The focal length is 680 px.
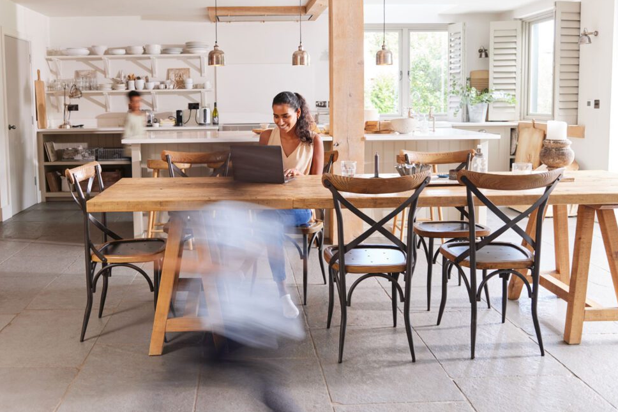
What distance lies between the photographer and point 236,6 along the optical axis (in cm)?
872

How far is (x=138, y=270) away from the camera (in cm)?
354

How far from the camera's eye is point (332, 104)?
556 centimetres

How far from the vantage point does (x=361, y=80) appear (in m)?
5.47

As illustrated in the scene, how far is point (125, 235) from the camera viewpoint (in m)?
6.39

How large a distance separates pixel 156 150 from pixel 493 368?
3953mm

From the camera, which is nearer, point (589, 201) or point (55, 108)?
point (589, 201)

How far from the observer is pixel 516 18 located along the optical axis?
8.99 m

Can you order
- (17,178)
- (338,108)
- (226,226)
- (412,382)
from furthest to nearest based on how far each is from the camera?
(17,178), (338,108), (226,226), (412,382)

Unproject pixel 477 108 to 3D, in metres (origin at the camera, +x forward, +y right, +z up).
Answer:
(8.91, 2.21, 1.29)

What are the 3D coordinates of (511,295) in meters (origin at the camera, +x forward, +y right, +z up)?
(4.09, 1.22, -0.54)

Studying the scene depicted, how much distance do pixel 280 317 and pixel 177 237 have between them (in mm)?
839

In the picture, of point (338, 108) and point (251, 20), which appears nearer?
point (338, 108)

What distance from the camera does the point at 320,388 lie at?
9.42 ft

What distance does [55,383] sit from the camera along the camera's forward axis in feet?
9.72

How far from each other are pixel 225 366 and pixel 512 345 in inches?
55.4

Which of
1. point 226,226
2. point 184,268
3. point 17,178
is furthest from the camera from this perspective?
point 17,178

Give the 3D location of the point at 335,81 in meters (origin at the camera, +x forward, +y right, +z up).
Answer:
(5.47, 0.21, 1.00)

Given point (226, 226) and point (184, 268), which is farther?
point (184, 268)

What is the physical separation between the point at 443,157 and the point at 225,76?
17.8 feet

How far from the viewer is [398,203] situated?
3.20 metres

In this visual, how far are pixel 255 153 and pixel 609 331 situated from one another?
2.07m

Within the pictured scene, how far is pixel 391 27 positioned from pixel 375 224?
699cm
